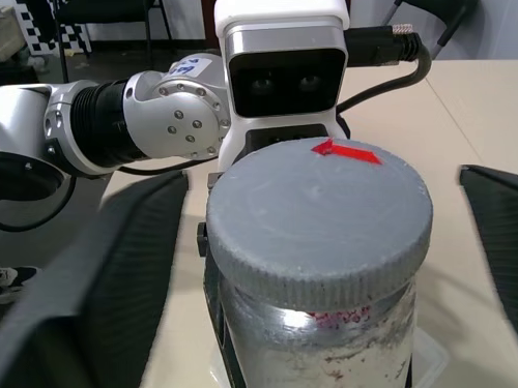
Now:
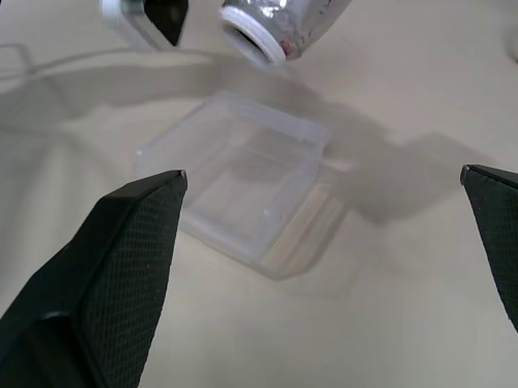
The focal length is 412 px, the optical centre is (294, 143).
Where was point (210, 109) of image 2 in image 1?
hidden
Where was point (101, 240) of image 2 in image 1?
on the gripper
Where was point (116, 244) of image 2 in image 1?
on the gripper
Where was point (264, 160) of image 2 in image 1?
hidden
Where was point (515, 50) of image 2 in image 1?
out of view
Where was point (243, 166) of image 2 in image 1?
hidden
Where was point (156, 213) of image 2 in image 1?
on the gripper
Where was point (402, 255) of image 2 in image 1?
out of view
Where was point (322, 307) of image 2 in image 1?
out of view
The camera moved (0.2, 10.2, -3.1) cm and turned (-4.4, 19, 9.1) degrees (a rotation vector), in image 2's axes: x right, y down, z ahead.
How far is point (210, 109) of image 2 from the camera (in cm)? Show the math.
Same point in image 1: hidden, so can't triangulate
Depth by eye ≈ 35.0 cm
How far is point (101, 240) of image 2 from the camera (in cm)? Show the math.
Same point in image 1: it moves with the camera, so can't triangulate
Depth by eye ≈ 6.5 cm
